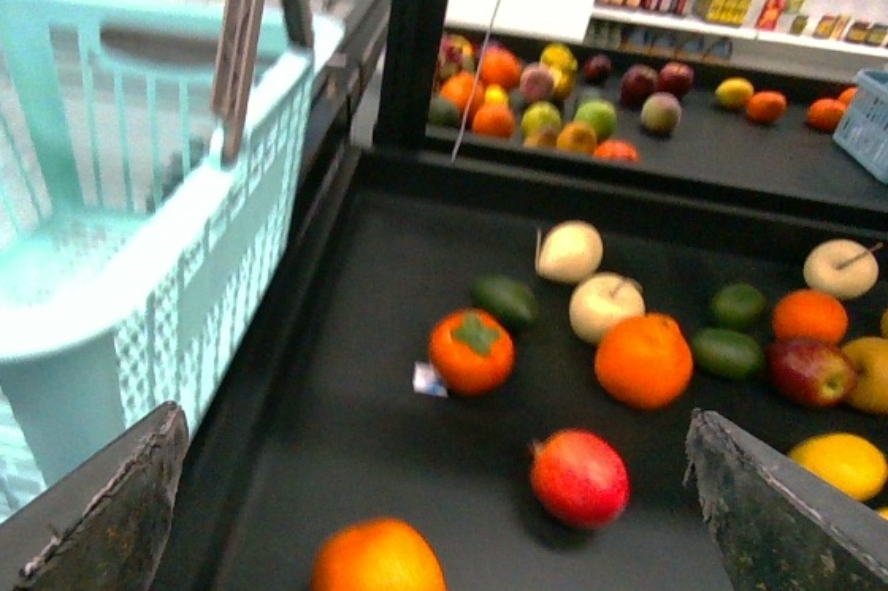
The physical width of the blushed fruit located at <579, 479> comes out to 3.0 in.
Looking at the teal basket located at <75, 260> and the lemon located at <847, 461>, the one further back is the lemon.
